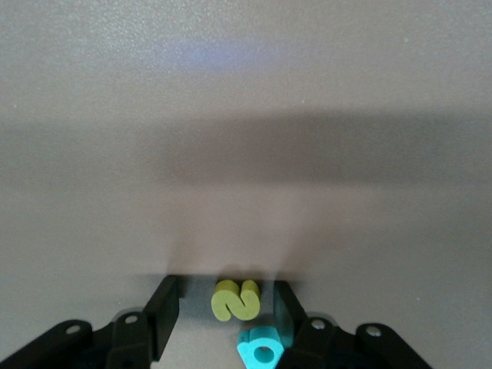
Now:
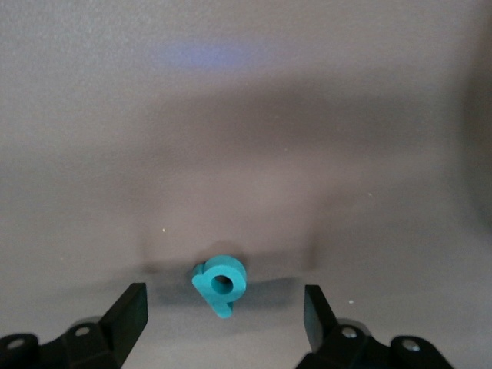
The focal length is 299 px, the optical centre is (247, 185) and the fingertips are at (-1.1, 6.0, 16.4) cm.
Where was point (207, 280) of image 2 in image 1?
[252, 349]
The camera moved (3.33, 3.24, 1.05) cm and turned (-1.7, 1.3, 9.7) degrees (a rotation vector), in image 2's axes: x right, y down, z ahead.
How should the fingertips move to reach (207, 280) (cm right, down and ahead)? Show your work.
In image 1: (252, 349)
Lens distortion: small
Corrected for the turn = (252, 349) rotated by (1.7, -1.3, -9.7) degrees = (272, 335)
Parallax in x = 272 - 207 = 65 px
Pixels from centre = 272 - 247 = 25 px
Depth = (focal length × move right - pixels from centre × move ahead) / parallax = (299 × 3.33 - 25 × 1.05) / 65 = (995.67 - 26.25) / 65 = 969.42 / 65 = 14.9 cm
Right of the camera = (x - centre x) × depth / focal length = (207 - 247) × 14.9 / 299 = -2.0 cm
Down from the camera = (y - centre y) × depth / focal length = (280 - 185) × 14.9 / 299 = 4.7 cm
From the fingertips = (right, down, depth) - fingertips = (-2.0, 4.7, 14.9) - (-1.1, 6.0, 16.4) = (-0.9, -1.3, -1.5) cm
Would closing now pinch that exact spot? maybe
